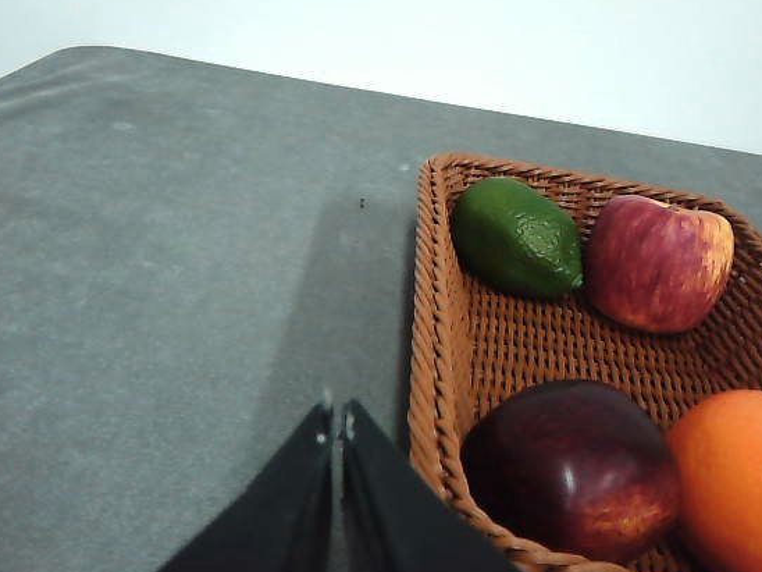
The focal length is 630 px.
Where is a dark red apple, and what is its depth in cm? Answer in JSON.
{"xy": [570, 465], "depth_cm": 19.4}
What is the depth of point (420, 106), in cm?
69.4
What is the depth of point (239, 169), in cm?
49.2
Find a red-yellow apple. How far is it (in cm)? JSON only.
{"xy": [657, 262], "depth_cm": 31.9}
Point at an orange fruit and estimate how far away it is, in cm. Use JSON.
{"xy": [729, 485], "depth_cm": 20.3}
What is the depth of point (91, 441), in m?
0.255
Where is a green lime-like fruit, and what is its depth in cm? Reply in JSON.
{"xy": [517, 237], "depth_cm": 34.2}
